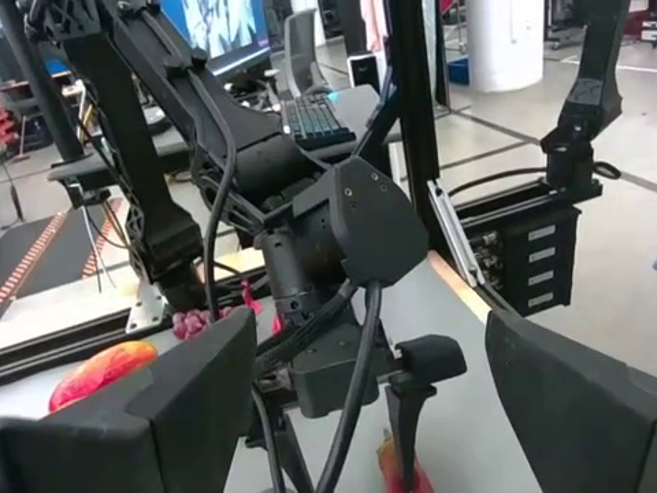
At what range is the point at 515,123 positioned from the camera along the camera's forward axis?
3.278 m

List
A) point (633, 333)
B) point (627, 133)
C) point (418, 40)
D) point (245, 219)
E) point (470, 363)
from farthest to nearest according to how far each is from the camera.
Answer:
1. point (627, 133)
2. point (633, 333)
3. point (418, 40)
4. point (470, 363)
5. point (245, 219)

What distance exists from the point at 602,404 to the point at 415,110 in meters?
0.524

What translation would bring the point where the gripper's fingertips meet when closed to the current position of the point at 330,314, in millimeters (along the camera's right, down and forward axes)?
(-10, 19, 145)

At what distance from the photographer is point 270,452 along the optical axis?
296mm

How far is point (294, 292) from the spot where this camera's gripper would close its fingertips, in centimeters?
16.2

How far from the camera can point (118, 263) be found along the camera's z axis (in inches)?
102.91

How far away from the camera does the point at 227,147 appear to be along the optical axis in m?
0.307

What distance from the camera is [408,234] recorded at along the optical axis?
0.263 m

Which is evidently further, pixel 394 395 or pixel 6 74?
pixel 6 74

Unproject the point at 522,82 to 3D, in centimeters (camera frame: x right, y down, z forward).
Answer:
(174.1, -146.9, 395.7)

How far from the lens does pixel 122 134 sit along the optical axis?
461 millimetres

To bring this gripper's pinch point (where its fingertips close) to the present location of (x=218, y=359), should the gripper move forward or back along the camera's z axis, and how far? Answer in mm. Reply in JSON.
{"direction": "back", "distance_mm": 30}

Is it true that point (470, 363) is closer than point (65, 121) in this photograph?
Yes

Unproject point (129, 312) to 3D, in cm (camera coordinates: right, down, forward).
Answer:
(-28.7, 9.6, 64.0)

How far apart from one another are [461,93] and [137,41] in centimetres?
439.0

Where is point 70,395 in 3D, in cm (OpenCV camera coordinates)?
(-27.4, 15.8, 46.8)

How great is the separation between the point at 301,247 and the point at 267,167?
7.1cm

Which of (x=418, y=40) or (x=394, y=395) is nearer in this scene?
(x=394, y=395)

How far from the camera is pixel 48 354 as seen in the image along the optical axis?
1.966 ft

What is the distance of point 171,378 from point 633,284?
1.974 metres

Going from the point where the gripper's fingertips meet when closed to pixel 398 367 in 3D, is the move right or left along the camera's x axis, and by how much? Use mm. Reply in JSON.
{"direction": "right", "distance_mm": 39}

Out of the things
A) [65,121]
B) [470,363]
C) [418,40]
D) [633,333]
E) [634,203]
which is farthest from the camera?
[634,203]

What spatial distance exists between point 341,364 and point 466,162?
9.374 feet

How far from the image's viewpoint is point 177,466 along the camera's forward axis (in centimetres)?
6.4

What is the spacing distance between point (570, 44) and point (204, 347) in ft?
19.084

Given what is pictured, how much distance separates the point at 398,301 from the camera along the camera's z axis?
55.3 centimetres
